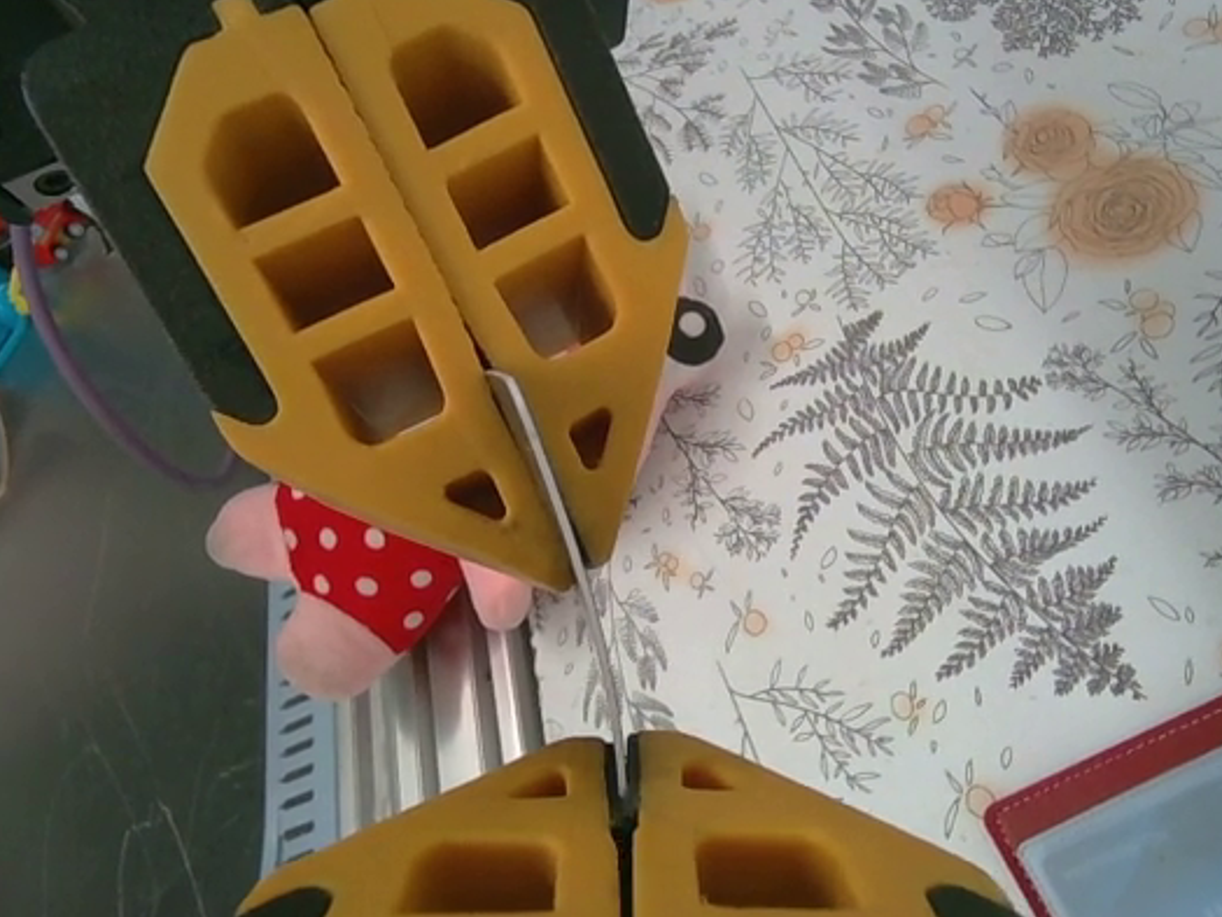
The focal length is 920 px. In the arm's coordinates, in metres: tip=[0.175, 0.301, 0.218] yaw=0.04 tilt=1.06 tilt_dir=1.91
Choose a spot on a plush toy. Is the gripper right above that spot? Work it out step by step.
Plush toy: at (371, 589)
Going straight down, the gripper lands at: (977, 901)
Offset right in the picture ≈ -0.187 m
Offset up in the picture ≈ 0.109 m
Picture right, in the arm's axes = (cos(yaw), sin(yaw)) = (cos(0.04), sin(0.04)) = (0.999, 0.040)
Picture up, in the arm's axes = (-sin(yaw), cos(yaw)) = (-0.040, 0.999)
Move = offset right × picture right + offset up × picture up = -0.187 × (0.999, 0.040) + 0.109 × (-0.040, 0.999) = (-0.191, 0.101) m
Target = tip + move = (0.175, 0.301) + (-0.191, 0.101) = (-0.016, 0.402) m
Length of the move = √((-0.191)² + 0.101²) = 0.216 m
Lined up (within 0.02 m)? 0.216 ≥ 0.02, so no
